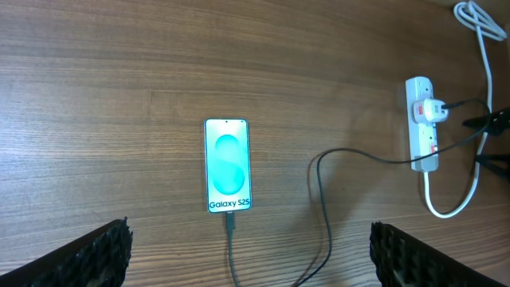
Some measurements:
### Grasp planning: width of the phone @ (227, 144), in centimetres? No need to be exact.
7 cm

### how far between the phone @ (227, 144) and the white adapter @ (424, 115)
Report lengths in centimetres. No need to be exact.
41 cm

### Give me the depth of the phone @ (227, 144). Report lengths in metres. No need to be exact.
0.41 m

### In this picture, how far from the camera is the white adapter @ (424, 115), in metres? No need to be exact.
0.52 m

